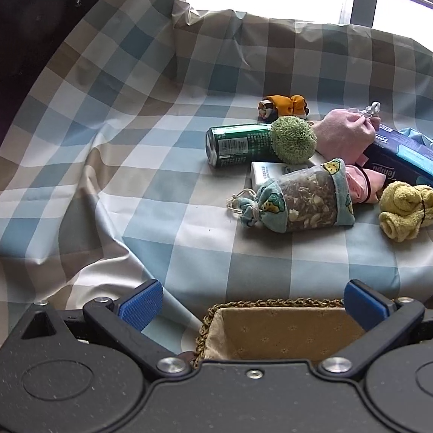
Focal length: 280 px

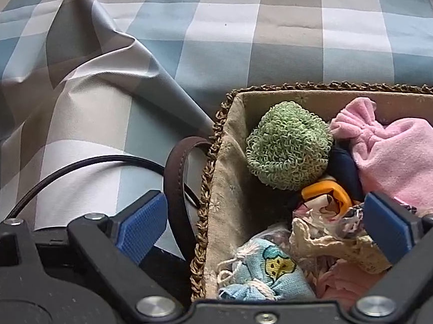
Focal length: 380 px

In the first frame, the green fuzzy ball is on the right.
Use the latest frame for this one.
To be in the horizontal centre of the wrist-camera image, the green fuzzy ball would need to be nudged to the left.
